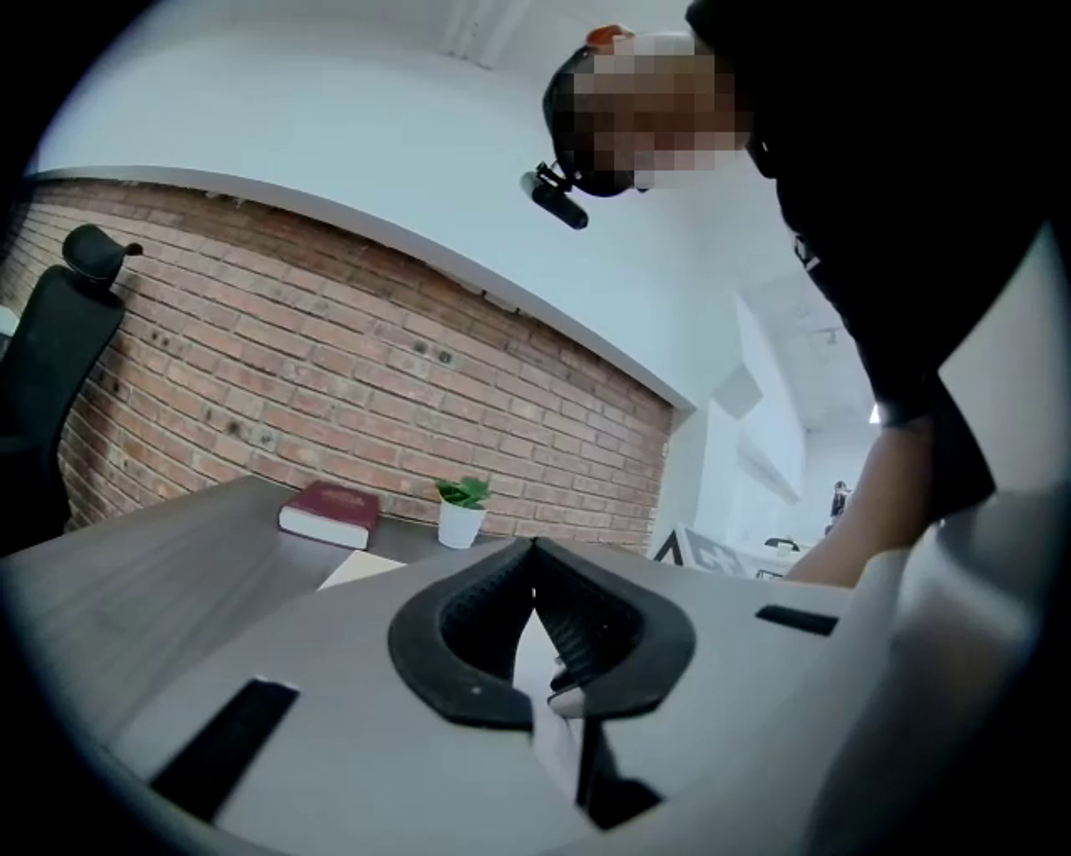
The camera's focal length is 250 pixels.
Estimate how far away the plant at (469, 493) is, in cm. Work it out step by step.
Real span ≈ 12.0 cm
Endpoints: (439, 493), (489, 493)
Span in the image = 489 - 439 = 50 px
Distance = focal length × real span / span in the image = 250 × 12.0 / 50 = 60.0 cm
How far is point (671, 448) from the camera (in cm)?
114.3
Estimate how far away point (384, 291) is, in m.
0.589
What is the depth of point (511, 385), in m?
0.770
